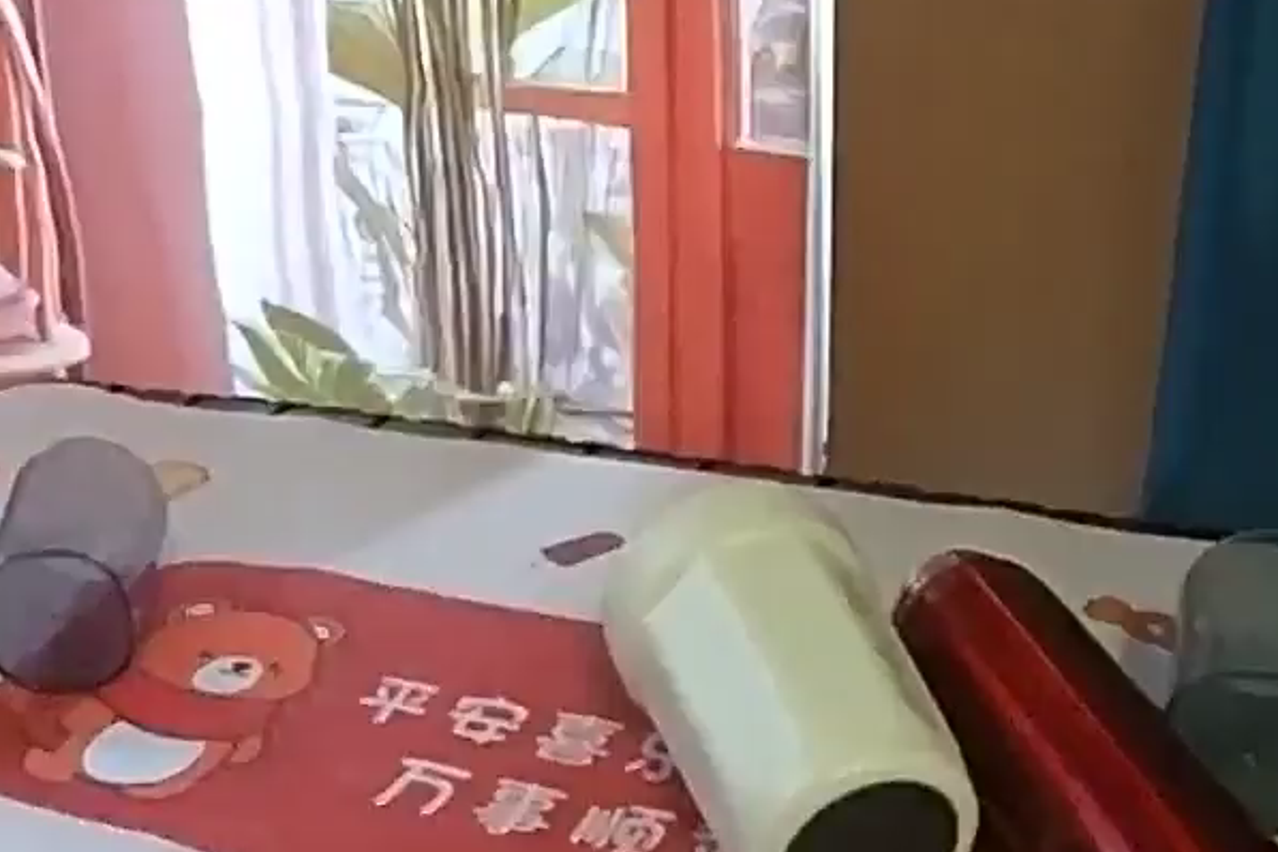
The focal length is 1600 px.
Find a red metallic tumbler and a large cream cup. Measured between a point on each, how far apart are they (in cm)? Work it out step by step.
Red metallic tumbler: pixel (1109, 782), depth ≈ 43.4 cm
Large cream cup: pixel (788, 707), depth ≈ 44.6 cm
Gap in the image plane ≈ 9.2 cm
Depth gap = 44.6 - 43.4 = 1.2 cm
Total distance = √(gap in the image plane² + depth gap²) = √(9.2² + 1.2²) = 9.3 cm
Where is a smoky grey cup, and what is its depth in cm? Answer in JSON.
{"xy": [65, 564], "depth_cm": 57.1}
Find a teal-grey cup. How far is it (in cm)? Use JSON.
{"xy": [1264, 675], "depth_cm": 47.0}
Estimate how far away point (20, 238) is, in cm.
101.8
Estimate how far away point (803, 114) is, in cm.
87.7
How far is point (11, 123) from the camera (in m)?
0.971
